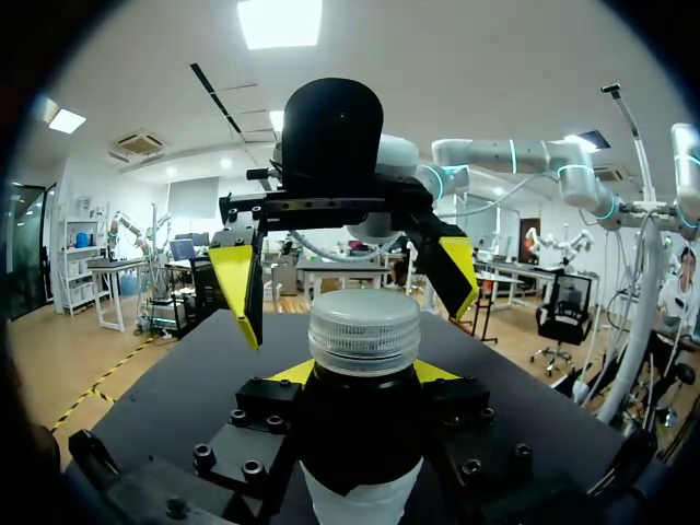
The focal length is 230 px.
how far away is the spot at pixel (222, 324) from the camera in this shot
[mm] 523mm
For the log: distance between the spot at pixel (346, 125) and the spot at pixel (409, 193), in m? 0.067m
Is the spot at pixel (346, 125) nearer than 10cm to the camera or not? No
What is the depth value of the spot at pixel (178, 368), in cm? 28.8cm
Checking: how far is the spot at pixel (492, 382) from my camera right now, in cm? 32.3cm
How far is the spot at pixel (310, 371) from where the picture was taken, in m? 0.095m
